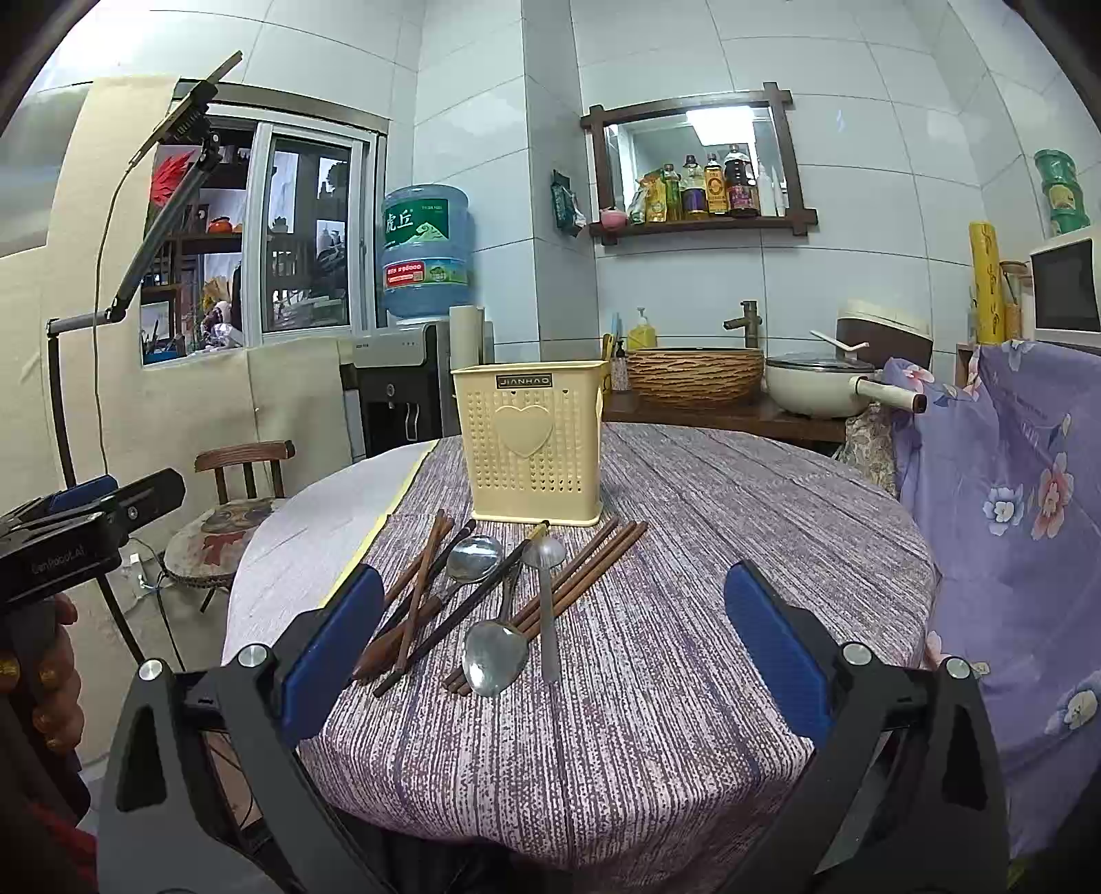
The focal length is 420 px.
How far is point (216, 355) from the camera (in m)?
0.793
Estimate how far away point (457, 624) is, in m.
0.263
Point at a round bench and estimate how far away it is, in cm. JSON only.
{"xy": [688, 721], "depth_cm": 17.0}
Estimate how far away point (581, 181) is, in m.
1.302
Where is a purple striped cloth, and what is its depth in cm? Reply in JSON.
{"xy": [723, 522], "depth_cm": 39.1}
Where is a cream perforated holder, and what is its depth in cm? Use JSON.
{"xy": [533, 440], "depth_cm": 39.8}
